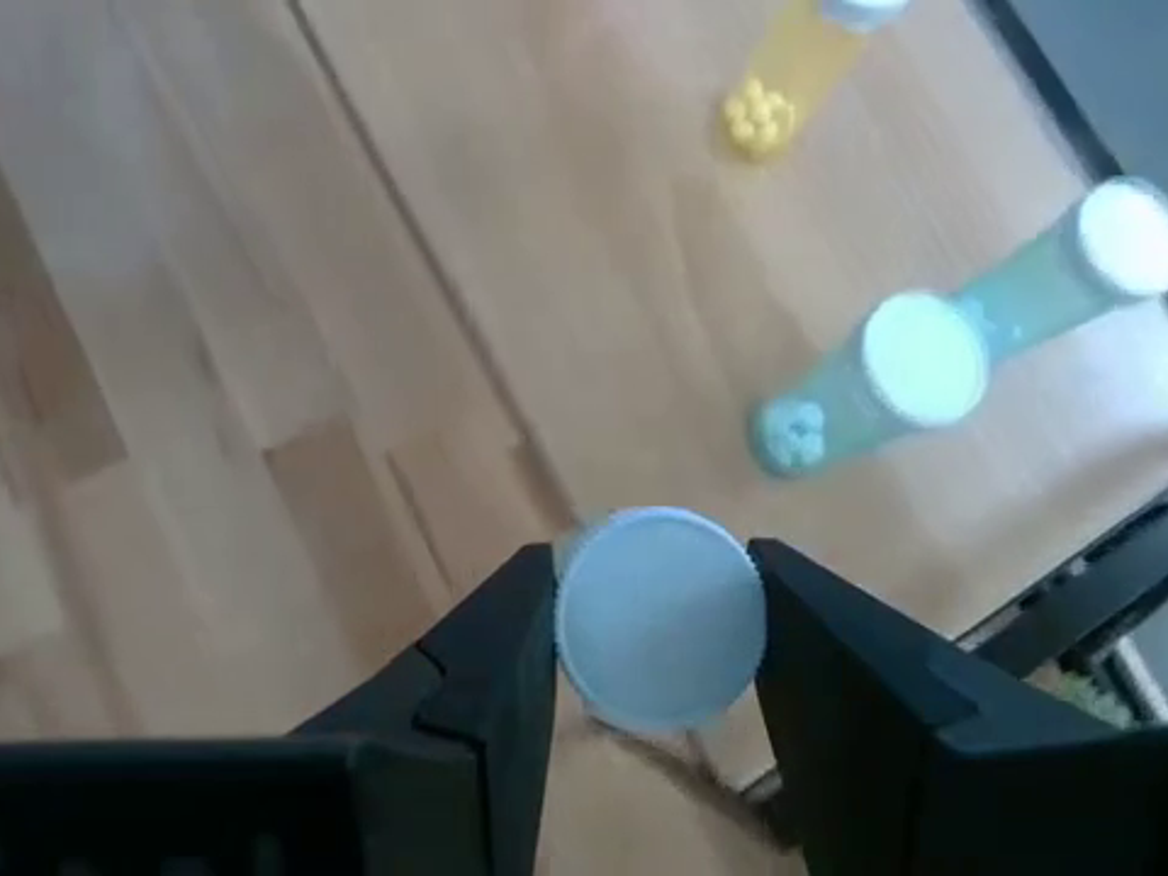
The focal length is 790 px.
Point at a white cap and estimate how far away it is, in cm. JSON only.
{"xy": [658, 619], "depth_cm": 9.2}
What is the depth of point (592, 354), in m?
0.203
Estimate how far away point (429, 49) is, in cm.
21.3
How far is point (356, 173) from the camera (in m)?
0.358
